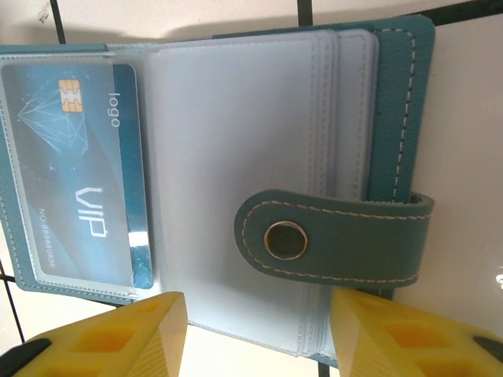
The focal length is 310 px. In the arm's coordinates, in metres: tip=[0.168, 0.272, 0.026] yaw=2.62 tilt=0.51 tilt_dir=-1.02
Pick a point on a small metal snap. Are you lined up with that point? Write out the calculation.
Small metal snap: at (285, 239)
Going straight down, the gripper lands at: (266, 295)
Offset right in the picture ≈ 0.011 m
Offset up in the picture ≈ 0.026 m
Picture right, in the arm's axes = (cos(yaw), sin(yaw)) = (cos(2.62), sin(2.62)) = (-0.867, 0.498)
Picture up, in the arm's axes = (-sin(yaw), cos(yaw)) = (-0.498, -0.867)
Move = offset right × picture right + offset up × picture up = 0.011 × (-0.867, 0.498) + 0.026 × (-0.498, -0.867) = (-0.022, -0.017) m
Target = tip + move = (0.168, 0.272) + (-0.022, -0.017) = (0.146, 0.255) m
Distance to move = √((-0.022)² + (-0.017)²) = 0.028 m
Lined up (within 0.02 m)? 0.028 ≥ 0.02, so no
